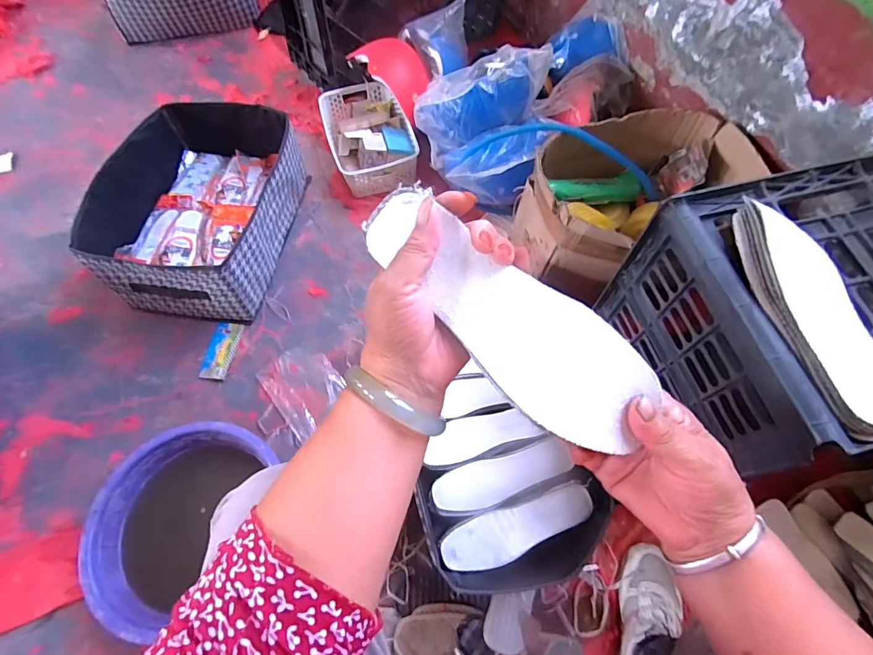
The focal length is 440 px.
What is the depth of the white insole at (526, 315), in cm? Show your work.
Endpoints: (370, 215), (636, 447)
Physical size ≈ 22.2 cm
Apparent size = √((636 - 370)² + (447 - 215)²) = 353 px
Distance from the camera = focal length · physical size / apparent size = 440 · 22.2 / 353 = 27.7 cm
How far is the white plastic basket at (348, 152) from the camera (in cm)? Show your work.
Endpoints: (352, 85), (388, 193)
Physical size ≈ 28.3 cm
Apparent size = √((388 - 352)² + (193 - 85)²) = 114 px
Distance from the camera = focal length · physical size / apparent size = 440 · 28.3 / 114 = 109.2 cm
